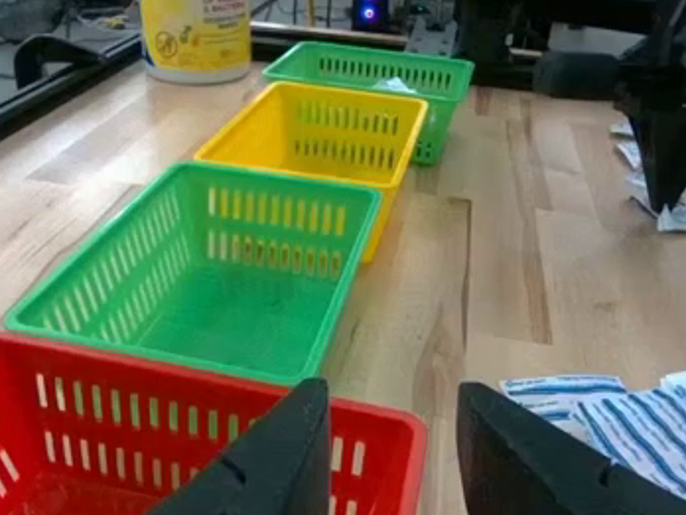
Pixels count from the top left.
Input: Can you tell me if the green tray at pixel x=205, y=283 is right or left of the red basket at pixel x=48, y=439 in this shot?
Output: right
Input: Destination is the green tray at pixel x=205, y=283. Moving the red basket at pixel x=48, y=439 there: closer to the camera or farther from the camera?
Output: farther
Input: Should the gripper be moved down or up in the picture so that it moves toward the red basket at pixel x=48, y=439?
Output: down
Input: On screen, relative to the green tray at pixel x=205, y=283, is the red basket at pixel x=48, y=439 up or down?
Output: down
